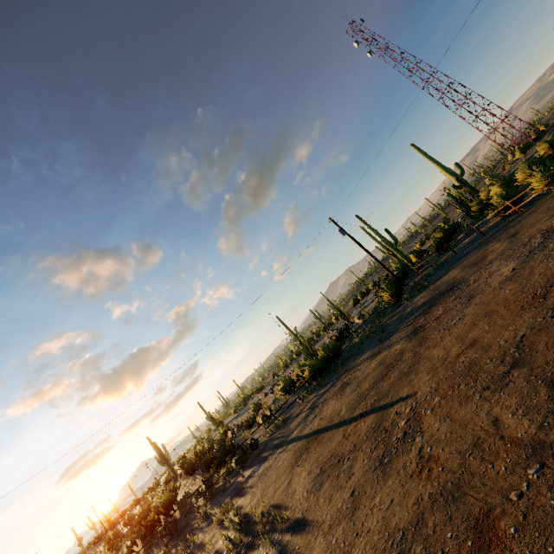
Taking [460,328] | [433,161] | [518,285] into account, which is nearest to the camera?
[518,285]

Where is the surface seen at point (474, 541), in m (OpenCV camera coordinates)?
(2.17, 2.90, 3.04)

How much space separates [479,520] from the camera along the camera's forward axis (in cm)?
317

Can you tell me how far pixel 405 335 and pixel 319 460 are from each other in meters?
6.54

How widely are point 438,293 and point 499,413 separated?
10951 millimetres

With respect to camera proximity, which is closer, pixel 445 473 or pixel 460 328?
pixel 445 473

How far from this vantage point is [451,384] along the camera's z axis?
5836mm

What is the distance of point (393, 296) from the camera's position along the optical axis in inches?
794

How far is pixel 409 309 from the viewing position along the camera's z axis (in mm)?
16109

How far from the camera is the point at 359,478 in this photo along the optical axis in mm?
5785

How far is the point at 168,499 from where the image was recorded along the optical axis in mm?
19984

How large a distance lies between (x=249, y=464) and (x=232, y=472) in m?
2.91

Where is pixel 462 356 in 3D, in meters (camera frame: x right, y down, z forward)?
(4.37, 1.86, 6.52)

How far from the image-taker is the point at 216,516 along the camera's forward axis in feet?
36.0

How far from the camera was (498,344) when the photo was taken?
570 centimetres

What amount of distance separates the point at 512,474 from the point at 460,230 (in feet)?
92.2

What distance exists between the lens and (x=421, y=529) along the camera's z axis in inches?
144

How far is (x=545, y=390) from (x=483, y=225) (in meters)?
20.9

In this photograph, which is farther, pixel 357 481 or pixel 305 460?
pixel 305 460

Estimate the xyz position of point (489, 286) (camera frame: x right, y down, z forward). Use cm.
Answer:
(680, 29, 887)

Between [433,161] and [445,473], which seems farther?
[433,161]

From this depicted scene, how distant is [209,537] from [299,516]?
6.22 m

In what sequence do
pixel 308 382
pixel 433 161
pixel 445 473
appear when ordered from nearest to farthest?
1. pixel 445 473
2. pixel 308 382
3. pixel 433 161
